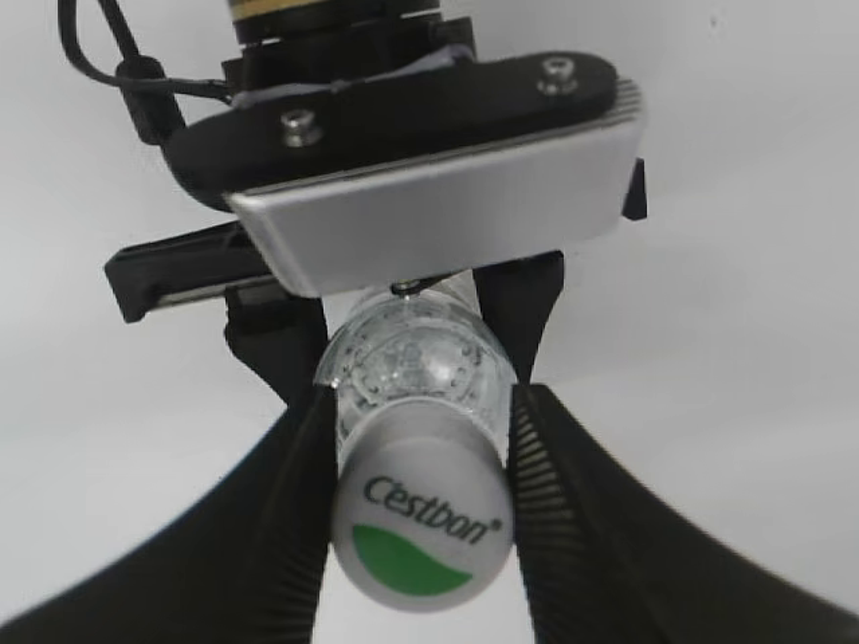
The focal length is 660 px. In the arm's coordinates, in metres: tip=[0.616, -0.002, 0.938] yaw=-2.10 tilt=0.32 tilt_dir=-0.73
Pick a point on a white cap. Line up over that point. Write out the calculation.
White cap: at (419, 530)
Where the gripper would land: (426, 435)
Gap right in the image ≈ -0.003 m
Gap up in the image ≈ -0.011 m
Image right, in the arm's axes = (cos(yaw), sin(yaw)) = (cos(-2.10), sin(-2.10)) = (-0.505, -0.863)
Image up, in the arm's axes = (-sin(yaw), cos(yaw)) = (0.863, -0.505)
Move = gap right × image right + gap up × image up = -0.003 × (-0.505, -0.863) + (-0.011) × (0.863, -0.505) = (-0.008, 0.008) m
New position = tip + move = (0.616, -0.002) + (-0.008, 0.008) = (0.608, 0.006) m
Distance to move = √((-0.008)² + 0.008²) = 0.011 m
Lined up already (within 0.02 m)? 0.011 < 0.02, so yes
